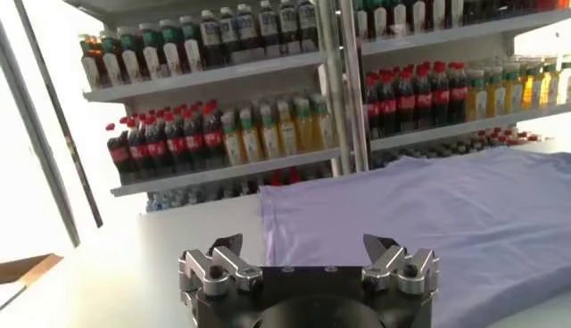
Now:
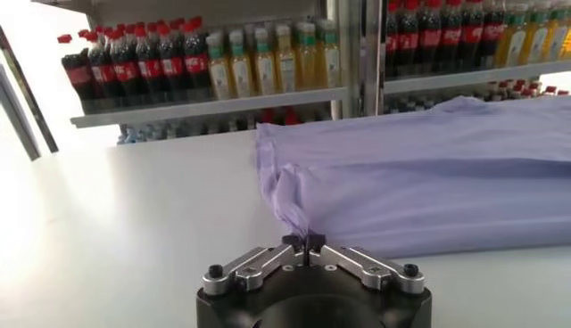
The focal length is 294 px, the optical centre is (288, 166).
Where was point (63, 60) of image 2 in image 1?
[109, 143]
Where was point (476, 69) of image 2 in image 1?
[451, 123]
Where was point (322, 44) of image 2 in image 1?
[316, 114]
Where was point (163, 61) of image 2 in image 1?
[187, 138]
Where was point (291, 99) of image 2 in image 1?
[294, 160]
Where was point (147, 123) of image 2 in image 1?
[171, 189]
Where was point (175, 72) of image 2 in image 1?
[196, 146]
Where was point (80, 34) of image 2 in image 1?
[121, 121]
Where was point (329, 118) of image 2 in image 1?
[329, 173]
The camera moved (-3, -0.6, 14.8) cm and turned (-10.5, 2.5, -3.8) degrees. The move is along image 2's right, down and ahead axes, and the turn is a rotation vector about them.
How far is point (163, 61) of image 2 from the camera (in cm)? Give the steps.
Match in image 1: (187, 138)
Lens distortion: small
Without the rotation = (187, 138) rotated by (10.5, -2.5, 3.8) degrees = (172, 74)
Shift in y = 74 - 61 = 13 px
Pixels from centre = 74 - 166 = -92 px
Depth = (focal length × move down - pixels from centre × move ahead) / shift = (294 × (-0.6) - (-92) × 14.8) / 13 = (-176.4 - (-1361.6)) / 13 = 1185.2 / 13 = 91.2 cm
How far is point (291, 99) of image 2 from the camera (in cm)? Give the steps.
Match in image 1: (294, 160)
Lens distortion: small
Without the rotation = (294, 160) rotated by (10.5, -2.5, 3.8) degrees = (283, 105)
Shift in x = 283 - 291 = -8 px, too small to triangulate
Estimated depth ≈ 96.8 cm
